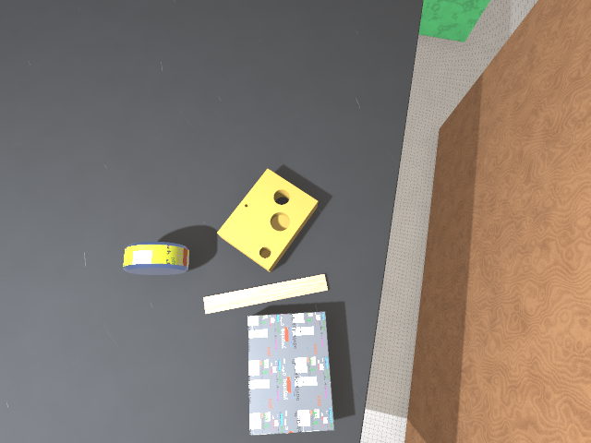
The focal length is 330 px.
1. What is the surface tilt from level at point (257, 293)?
Roughly 0°
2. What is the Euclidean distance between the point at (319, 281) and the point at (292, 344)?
Roughly 4.0 inches
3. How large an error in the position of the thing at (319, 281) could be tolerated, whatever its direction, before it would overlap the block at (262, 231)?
Roughly 0.7 inches
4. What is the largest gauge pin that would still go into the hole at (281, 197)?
Roughly 1.0 inches
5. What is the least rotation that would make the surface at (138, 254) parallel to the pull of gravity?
Roughly 80°
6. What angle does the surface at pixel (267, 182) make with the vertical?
Roughly 90°
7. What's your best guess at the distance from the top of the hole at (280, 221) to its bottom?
Roughly 0.6 inches
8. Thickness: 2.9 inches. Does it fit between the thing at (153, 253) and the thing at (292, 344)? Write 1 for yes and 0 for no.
1
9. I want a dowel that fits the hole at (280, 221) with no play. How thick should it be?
Roughly 1.2 inches
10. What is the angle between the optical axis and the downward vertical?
Roughly 16°
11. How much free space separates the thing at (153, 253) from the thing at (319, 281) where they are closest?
Roughly 1.8 inches
